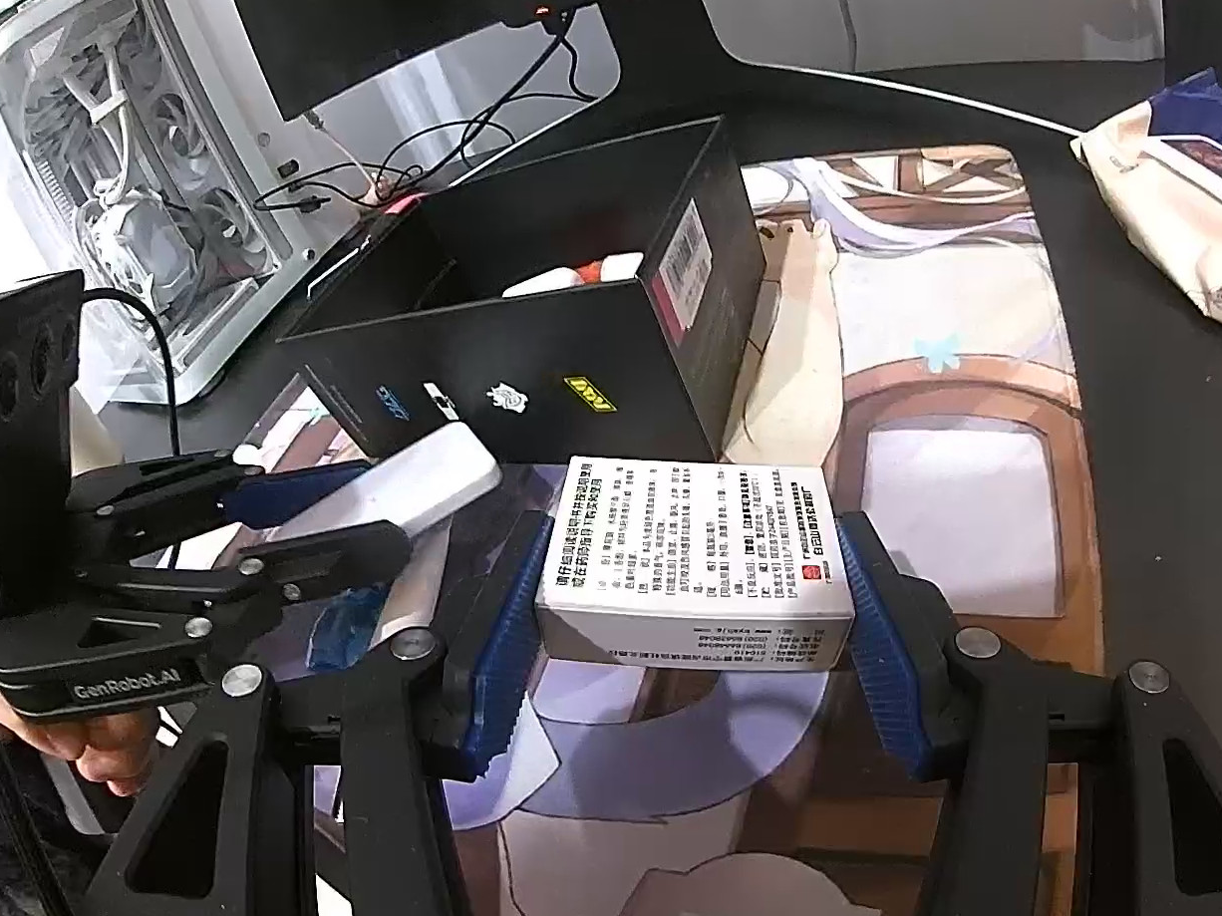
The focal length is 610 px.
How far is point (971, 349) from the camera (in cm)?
19.8
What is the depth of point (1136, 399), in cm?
16.0
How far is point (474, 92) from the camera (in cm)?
62.1
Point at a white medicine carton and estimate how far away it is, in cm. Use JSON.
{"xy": [674, 564], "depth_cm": 10.3}
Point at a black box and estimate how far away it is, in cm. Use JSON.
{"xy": [408, 335], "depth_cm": 18.6}
